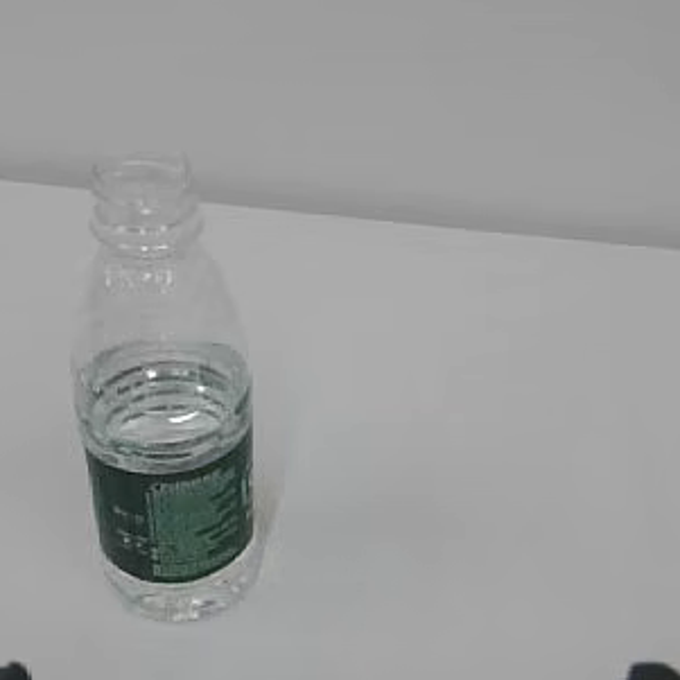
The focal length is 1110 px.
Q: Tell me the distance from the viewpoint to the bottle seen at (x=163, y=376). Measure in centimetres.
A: 35.4
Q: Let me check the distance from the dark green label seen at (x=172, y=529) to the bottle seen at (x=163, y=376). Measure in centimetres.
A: 5.7
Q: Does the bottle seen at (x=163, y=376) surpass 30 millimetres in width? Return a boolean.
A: true
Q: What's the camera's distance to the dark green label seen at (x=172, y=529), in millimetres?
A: 380
